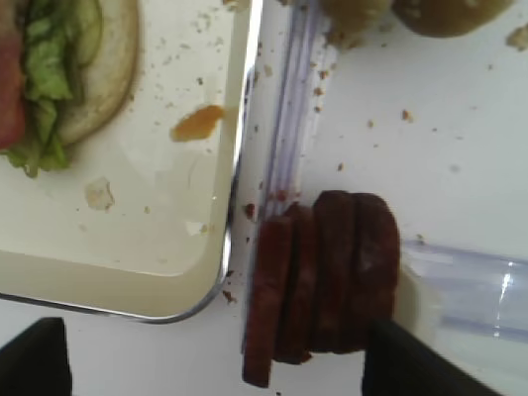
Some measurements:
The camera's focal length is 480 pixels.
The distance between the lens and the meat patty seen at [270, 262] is 5.7 in.
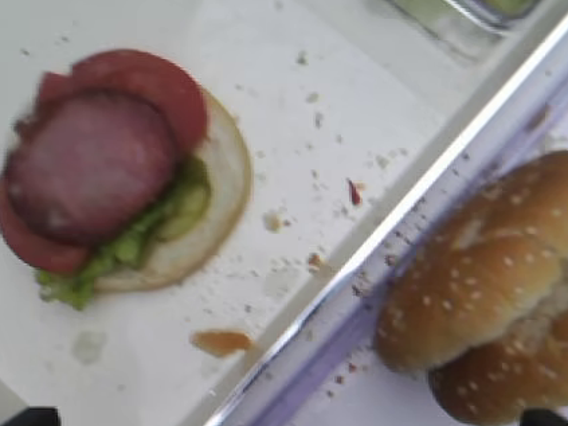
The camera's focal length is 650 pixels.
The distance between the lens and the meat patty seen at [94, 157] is 8.8 in.
